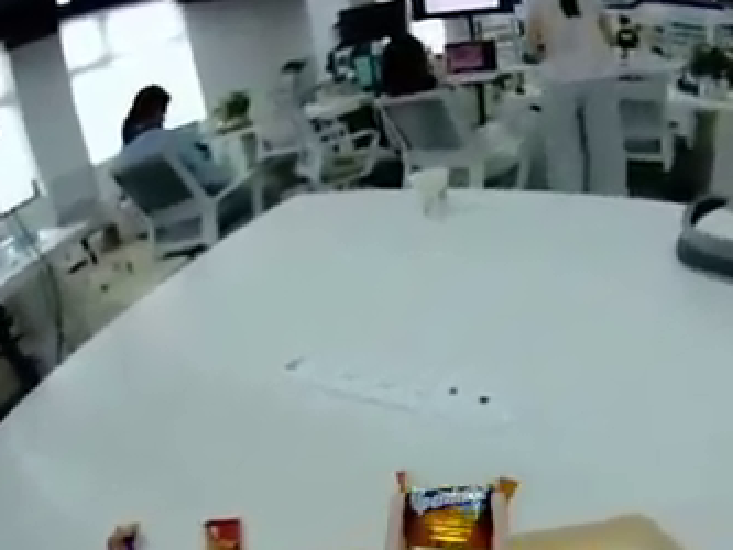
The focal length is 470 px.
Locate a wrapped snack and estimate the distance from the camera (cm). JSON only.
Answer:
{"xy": [452, 518], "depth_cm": 11.4}

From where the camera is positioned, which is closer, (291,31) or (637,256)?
(637,256)

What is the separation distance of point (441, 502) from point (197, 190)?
1.982m

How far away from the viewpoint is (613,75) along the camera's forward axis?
69.18 inches

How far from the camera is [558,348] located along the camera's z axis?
448mm

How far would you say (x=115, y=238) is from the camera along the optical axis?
4228mm

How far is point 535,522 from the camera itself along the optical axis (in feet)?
0.928

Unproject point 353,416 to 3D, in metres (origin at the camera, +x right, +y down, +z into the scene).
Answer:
(-0.014, 0.134, 0.430)

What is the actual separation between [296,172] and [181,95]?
127.55 inches

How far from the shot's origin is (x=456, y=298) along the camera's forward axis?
58.1 cm

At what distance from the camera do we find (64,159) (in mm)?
3891

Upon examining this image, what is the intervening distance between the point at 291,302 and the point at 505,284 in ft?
0.984

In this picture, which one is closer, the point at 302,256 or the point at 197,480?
the point at 197,480

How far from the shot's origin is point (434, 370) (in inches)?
18.23

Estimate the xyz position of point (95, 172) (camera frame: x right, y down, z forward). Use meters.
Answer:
(-2.636, -1.062, 3.913)

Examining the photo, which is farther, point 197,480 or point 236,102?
point 236,102

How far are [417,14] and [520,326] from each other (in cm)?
256.0

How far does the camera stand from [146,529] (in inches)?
13.90
